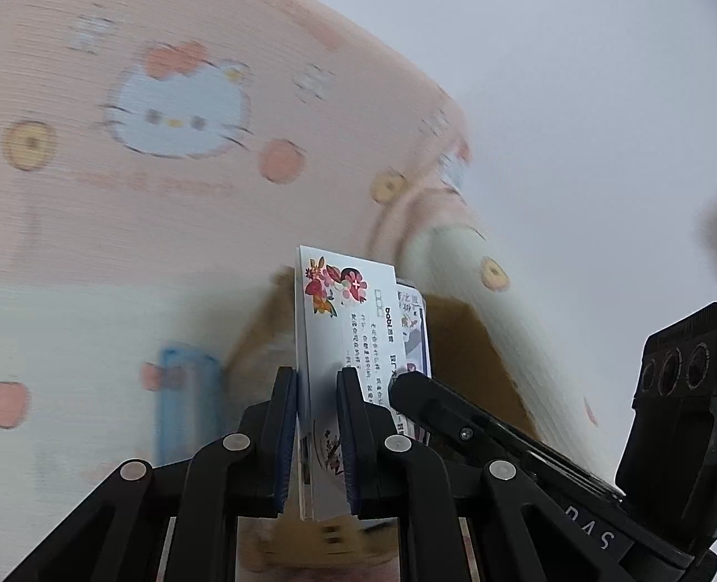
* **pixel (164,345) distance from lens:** 357 millimeters
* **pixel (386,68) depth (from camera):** 452 millimeters
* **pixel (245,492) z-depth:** 65 millimeters
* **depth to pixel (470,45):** 529 millimeters
